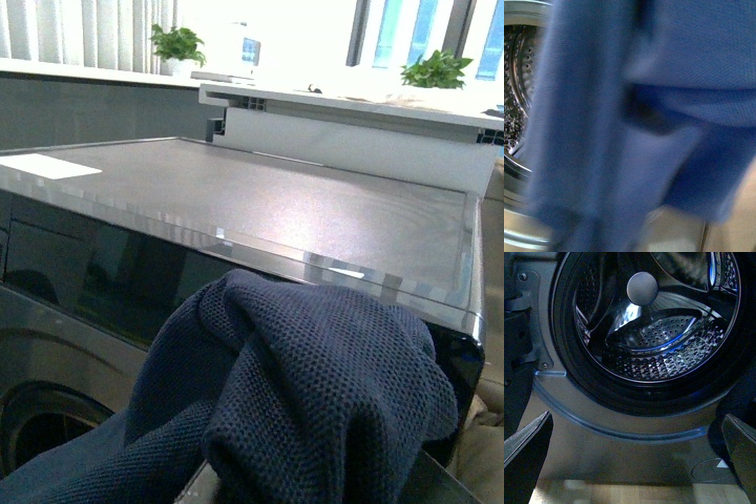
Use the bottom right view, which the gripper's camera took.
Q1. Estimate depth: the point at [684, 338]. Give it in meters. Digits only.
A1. 0.671

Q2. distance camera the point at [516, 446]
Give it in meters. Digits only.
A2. 0.070

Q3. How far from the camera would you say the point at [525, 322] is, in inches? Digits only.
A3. 12.2

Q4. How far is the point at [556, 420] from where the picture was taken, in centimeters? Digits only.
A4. 46.4

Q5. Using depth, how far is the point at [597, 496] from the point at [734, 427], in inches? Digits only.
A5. 24.9

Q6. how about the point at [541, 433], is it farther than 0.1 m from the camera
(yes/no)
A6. no

